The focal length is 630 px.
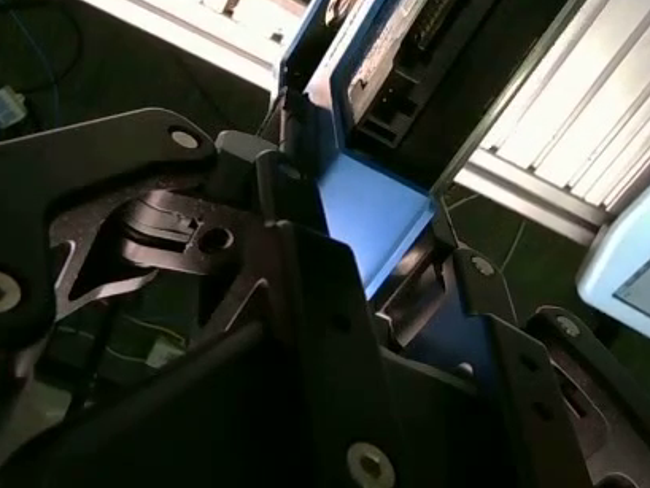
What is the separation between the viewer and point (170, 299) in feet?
5.298

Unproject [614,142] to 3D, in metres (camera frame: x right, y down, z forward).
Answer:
(0.238, -0.084, 0.518)

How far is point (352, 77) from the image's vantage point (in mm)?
140

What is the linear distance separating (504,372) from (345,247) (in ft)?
0.099

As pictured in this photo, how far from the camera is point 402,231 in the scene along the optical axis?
0.424ft

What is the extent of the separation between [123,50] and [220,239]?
4.237 feet

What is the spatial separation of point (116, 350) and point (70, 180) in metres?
1.736

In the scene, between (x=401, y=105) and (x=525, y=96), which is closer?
(x=401, y=105)

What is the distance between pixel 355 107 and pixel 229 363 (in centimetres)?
6.8

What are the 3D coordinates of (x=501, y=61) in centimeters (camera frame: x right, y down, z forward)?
(3.3, -3.4, 11.6)

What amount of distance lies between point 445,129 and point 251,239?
47 millimetres

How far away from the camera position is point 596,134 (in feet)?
1.682

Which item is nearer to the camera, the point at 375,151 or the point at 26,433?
the point at 26,433

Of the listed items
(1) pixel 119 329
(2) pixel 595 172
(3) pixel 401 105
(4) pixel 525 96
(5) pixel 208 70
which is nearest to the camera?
(3) pixel 401 105

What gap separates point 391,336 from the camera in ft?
0.423

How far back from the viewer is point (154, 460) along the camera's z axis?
63 mm

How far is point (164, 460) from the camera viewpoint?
0.064 m

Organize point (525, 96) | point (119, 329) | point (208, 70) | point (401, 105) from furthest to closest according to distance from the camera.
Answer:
1. point (119, 329)
2. point (208, 70)
3. point (525, 96)
4. point (401, 105)

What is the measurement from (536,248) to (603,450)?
1595 mm

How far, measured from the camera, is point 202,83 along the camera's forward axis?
1321 millimetres

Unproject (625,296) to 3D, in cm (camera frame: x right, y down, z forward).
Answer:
(26.6, 4.6, 56.4)

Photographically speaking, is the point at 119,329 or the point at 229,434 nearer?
the point at 229,434

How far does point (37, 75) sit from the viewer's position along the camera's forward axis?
129.3 centimetres
